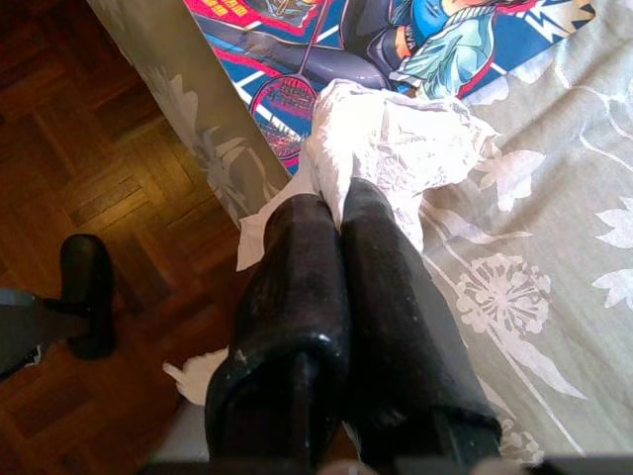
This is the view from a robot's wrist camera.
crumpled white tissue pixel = column 395, row 148
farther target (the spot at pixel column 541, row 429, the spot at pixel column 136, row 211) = spot at pixel column 136, row 211
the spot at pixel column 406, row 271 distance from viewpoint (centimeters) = 6
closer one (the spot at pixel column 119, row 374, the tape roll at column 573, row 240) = no tape roll in view
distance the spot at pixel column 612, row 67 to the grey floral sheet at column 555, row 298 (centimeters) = 11
